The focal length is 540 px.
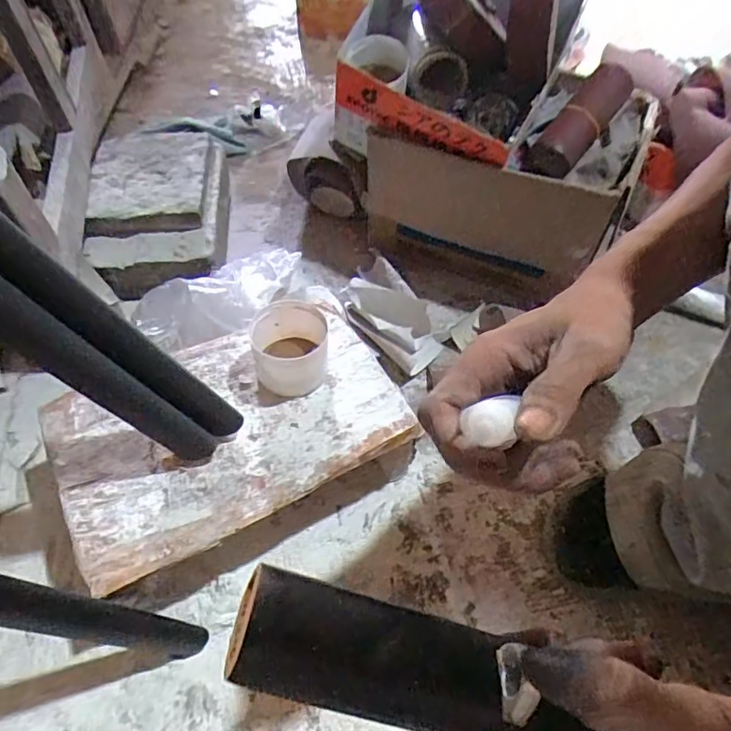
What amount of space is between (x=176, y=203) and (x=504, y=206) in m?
0.372

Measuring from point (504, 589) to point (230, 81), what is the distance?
0.982m

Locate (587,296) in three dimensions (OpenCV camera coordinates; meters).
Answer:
(0.110, -0.034, 0.268)

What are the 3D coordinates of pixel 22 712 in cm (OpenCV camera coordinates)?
(-25.1, 25.4, 39.8)

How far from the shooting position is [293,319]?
487 mm

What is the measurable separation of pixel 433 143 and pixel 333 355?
0.257 m

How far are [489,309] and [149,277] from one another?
1.283 feet

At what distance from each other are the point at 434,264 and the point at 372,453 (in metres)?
0.312

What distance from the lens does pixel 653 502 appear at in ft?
1.490

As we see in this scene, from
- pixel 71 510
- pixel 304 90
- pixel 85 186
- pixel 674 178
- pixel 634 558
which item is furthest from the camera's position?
pixel 304 90

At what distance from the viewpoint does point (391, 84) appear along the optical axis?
0.572 metres

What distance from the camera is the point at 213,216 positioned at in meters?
0.665

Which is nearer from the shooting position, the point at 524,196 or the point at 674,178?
the point at 524,196

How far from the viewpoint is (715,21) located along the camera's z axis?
0.987 meters

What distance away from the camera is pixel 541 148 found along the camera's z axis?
23.55 inches

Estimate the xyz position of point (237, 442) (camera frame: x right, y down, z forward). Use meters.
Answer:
(-0.104, 0.063, 0.442)

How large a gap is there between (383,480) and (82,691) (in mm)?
287

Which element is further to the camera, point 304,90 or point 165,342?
point 304,90

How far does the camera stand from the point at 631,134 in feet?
2.001

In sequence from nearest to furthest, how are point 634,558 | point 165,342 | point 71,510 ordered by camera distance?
point 71,510 < point 634,558 < point 165,342

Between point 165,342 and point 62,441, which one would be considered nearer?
point 62,441

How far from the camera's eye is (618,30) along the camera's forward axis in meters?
0.890

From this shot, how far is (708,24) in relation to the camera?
985 millimetres
